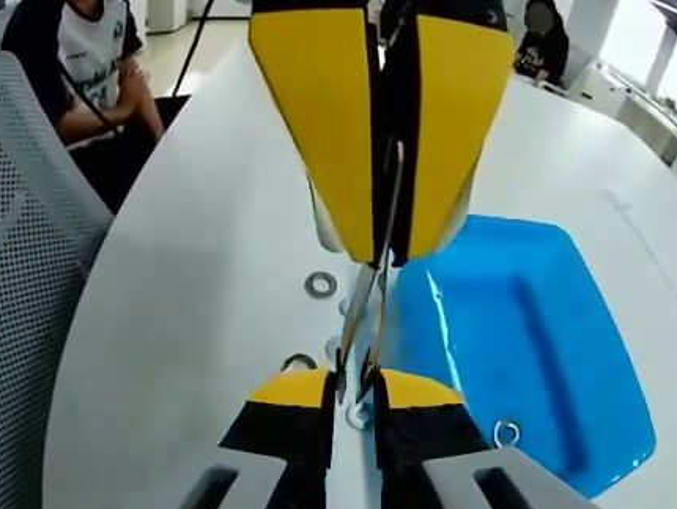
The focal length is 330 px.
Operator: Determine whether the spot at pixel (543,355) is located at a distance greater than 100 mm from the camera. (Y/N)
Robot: Y
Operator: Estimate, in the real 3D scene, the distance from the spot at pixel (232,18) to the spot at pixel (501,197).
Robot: around 4638 mm
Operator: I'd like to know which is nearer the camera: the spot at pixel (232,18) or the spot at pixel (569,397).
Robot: the spot at pixel (569,397)
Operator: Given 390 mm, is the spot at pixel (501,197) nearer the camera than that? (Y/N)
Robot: Y
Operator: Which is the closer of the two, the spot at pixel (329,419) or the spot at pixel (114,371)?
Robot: the spot at pixel (329,419)
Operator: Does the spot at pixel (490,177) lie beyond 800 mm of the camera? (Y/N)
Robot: N
